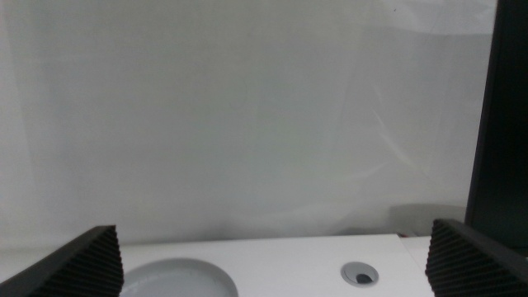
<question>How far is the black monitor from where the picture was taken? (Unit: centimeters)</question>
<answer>Approximately 45.4 centimetres.</answer>
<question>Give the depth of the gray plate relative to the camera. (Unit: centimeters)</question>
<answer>Roughly 54.6 centimetres.</answer>
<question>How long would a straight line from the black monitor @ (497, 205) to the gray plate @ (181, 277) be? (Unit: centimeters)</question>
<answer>About 43.1 centimetres.</answer>
